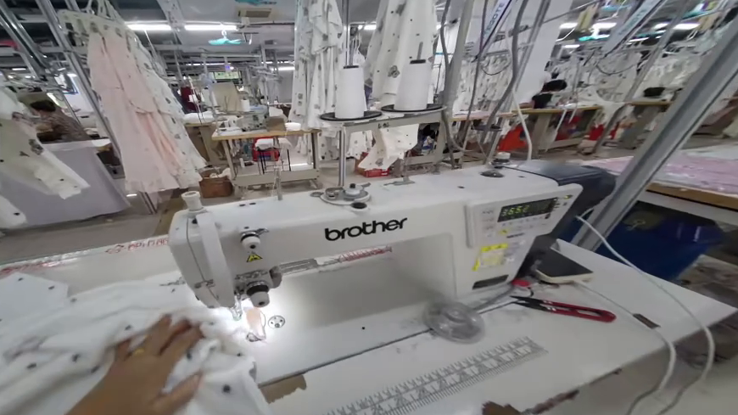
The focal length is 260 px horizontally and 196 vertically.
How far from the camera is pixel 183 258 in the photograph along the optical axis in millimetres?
200

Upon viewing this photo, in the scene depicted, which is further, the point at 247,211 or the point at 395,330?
the point at 395,330

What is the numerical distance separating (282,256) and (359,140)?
2.733m

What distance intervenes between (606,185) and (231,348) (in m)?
0.548

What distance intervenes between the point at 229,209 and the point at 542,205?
36.6 cm

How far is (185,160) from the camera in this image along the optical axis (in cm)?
162.9

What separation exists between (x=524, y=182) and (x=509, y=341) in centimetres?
25.0

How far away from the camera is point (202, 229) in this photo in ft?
0.569

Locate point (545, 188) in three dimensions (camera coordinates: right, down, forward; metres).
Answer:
(0.199, -0.030, 0.372)

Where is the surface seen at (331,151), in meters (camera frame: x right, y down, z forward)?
(-0.439, -0.836, 2.978)

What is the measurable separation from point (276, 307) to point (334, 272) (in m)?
0.123

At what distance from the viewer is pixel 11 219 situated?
1.234ft

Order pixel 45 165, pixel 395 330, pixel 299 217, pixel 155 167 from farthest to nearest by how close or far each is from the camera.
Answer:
pixel 155 167
pixel 45 165
pixel 395 330
pixel 299 217

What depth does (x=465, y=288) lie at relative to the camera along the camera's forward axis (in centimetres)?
42.9

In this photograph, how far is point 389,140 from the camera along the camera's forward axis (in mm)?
1063

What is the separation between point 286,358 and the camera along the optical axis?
29.7 centimetres

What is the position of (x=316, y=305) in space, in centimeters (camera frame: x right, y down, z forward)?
(-7.7, 18.6, 37.7)

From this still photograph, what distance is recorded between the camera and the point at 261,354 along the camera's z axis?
293 millimetres

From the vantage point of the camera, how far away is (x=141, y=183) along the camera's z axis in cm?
149.9

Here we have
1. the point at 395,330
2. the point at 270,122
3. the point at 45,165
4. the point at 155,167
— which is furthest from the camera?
the point at 270,122

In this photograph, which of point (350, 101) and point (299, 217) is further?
point (350, 101)

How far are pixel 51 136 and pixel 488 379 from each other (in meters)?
5.440

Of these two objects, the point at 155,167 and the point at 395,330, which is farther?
the point at 155,167
